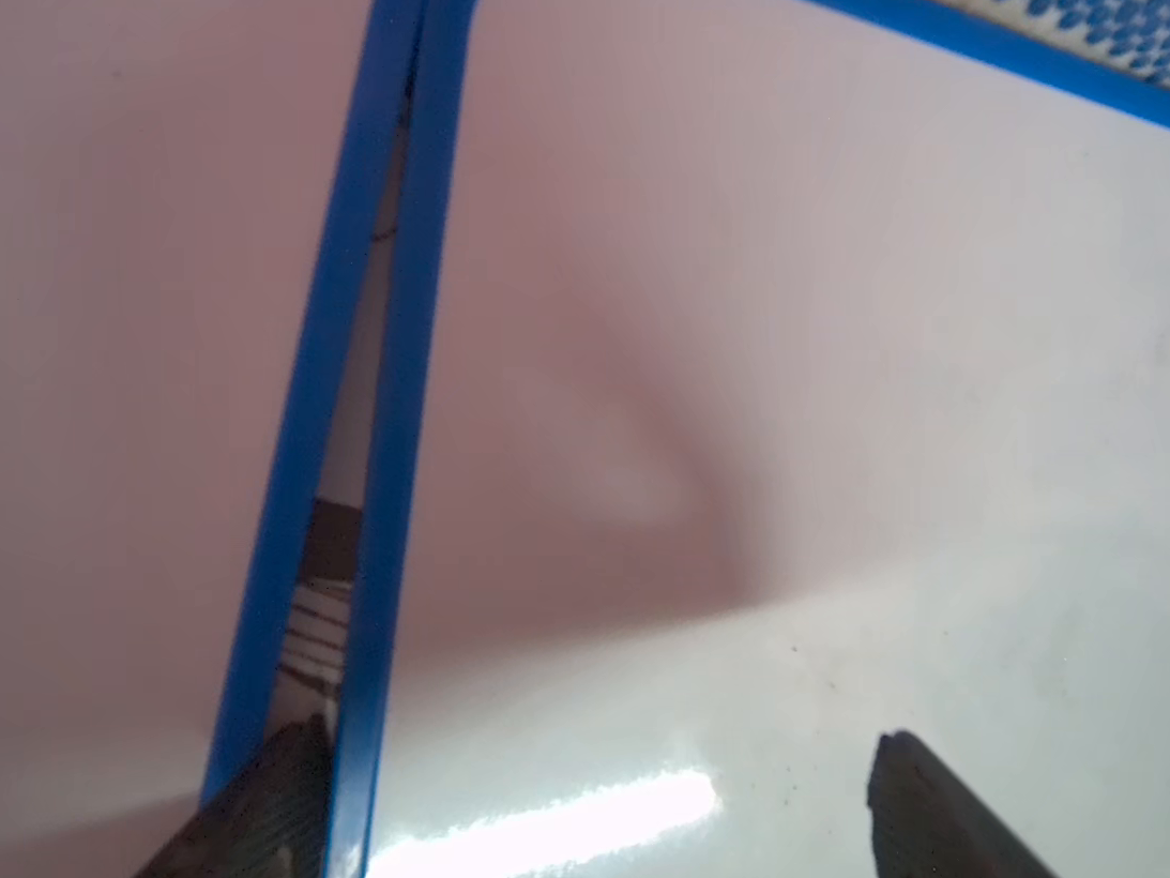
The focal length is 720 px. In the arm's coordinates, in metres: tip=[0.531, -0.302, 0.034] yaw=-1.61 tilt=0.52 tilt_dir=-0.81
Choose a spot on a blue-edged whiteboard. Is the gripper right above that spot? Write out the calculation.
Blue-edged whiteboard: at (936, 391)
Spot straight below the gripper: (579, 723)
Offset right in the picture ≈ 0.060 m
Offset up in the picture ≈ 0.043 m
Picture right, in the arm's axes = (cos(yaw), sin(yaw)) = (cos(-1.61), sin(-1.61)) = (-0.039, -0.999)
Picture up, in the arm's axes = (-sin(yaw), cos(yaw)) = (0.999, -0.039)
Move = offset right · picture right + offset up · picture up = 0.060 · (-0.039, -0.999) + 0.043 · (0.999, -0.039) = (0.041, -0.062) m
New position = tip + move = (0.531, -0.302) + (0.041, -0.062) = (0.572, -0.364) m
Distance to move = √(0.041² + (-0.062)²) = 0.074 m
Lined up (within 0.02 m)? 0.074 ≥ 0.02, so no
